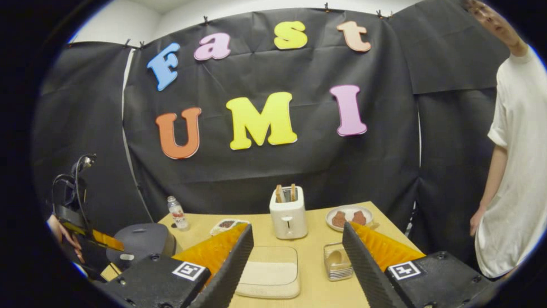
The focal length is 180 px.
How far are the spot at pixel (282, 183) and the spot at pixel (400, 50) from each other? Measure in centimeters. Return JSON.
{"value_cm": 123.9}

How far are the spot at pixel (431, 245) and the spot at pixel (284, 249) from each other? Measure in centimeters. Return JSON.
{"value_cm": 96.6}

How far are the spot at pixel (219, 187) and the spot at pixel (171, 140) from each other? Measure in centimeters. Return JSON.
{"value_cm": 41.6}

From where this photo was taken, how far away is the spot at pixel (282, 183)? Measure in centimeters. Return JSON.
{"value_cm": 93.0}

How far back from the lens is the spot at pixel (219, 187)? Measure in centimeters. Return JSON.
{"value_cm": 95.1}

